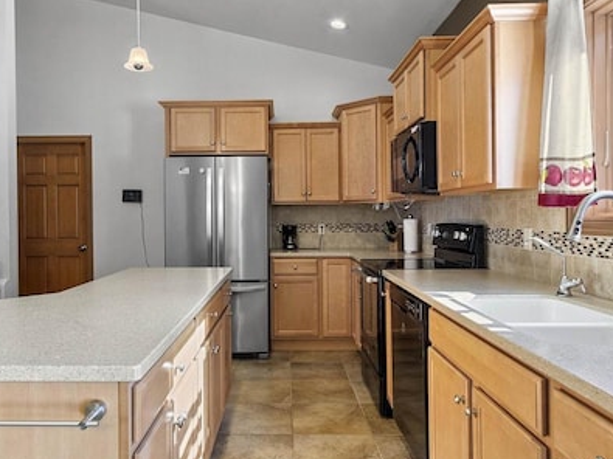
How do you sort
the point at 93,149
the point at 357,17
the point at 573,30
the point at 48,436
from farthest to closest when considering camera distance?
the point at 93,149
the point at 357,17
the point at 573,30
the point at 48,436

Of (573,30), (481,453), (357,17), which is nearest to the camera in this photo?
(481,453)

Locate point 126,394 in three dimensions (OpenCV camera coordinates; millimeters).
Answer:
(-408, 371, 1046)

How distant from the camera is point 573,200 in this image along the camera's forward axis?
194cm

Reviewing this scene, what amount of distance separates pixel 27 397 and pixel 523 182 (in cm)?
202

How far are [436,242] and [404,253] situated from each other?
847 millimetres

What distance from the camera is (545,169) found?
196 cm

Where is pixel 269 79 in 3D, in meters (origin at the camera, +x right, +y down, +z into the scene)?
(-0.40, -1.56, 4.82)

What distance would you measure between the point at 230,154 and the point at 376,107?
1.38 meters

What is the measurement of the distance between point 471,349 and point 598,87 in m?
1.26

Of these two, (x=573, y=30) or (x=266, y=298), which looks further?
(x=266, y=298)

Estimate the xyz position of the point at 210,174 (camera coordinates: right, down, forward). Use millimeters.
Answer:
(-853, -485, 4059)

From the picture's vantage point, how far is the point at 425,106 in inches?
113

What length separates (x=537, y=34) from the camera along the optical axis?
2.10 metres

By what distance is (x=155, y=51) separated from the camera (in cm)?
474

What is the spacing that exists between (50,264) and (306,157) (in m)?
2.95

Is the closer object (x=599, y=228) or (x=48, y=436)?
(x=48, y=436)

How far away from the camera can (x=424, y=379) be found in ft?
6.87

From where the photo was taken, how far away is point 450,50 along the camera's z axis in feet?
8.20

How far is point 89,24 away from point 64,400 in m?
4.79

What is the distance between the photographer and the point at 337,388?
3.45 meters

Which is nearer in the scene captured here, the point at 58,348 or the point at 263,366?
the point at 58,348

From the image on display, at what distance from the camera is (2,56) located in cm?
334
